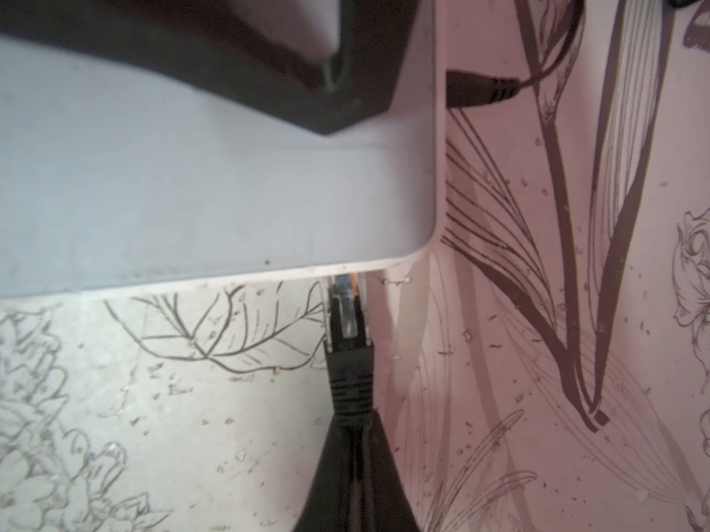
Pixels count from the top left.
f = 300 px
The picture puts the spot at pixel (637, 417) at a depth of 13.7 centimeters.
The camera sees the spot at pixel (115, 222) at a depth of 5.5 centimeters.
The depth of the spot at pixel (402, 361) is 10.2 centimeters.
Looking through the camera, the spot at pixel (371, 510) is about 6.1 centimeters away.
